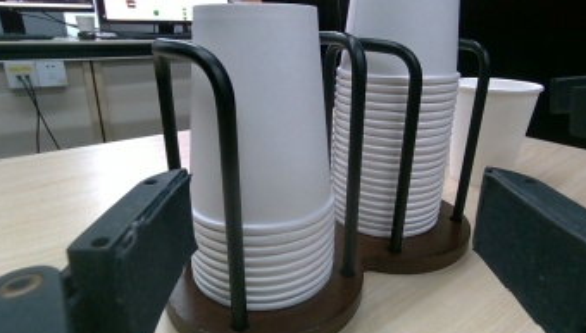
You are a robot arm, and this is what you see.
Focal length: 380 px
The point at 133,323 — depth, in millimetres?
69mm
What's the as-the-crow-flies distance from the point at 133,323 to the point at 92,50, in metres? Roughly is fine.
1.58m
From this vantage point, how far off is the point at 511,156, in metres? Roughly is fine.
0.34m
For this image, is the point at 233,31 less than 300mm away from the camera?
yes
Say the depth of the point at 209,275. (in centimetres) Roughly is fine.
18cm
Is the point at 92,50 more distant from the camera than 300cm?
no
